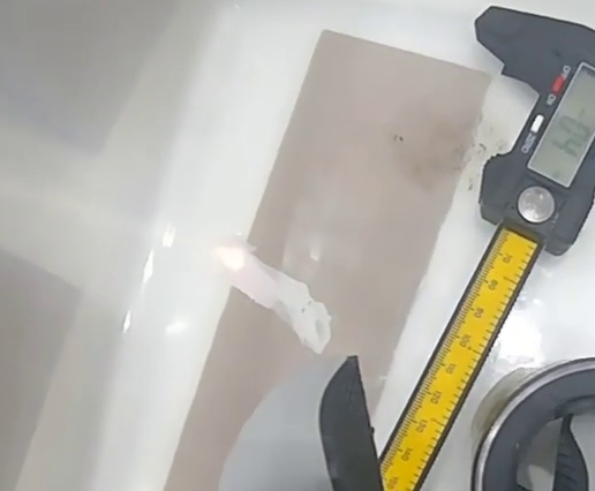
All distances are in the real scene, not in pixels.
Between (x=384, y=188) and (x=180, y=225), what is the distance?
0.227ft

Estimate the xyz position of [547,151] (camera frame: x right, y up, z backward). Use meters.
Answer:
(0.075, 0.031, -0.170)

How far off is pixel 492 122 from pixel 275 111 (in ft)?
0.242

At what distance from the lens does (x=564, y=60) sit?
0.583 feet

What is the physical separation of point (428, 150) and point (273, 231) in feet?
0.189

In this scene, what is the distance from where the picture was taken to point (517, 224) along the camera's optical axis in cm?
16.6

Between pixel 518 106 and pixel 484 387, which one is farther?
pixel 518 106

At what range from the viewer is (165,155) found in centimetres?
21.9

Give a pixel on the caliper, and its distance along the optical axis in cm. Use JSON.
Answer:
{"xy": [579, 120], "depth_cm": 17.1}

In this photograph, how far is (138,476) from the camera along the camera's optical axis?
18.3cm

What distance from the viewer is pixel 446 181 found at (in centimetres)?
18.7

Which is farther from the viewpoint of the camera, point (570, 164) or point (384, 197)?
point (384, 197)

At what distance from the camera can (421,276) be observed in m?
0.179

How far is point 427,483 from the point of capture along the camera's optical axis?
156 millimetres

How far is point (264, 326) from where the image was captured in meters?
0.187

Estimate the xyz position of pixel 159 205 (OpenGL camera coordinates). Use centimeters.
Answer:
(-4.5, 1.2, -21.3)

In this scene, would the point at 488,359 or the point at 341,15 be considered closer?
the point at 488,359
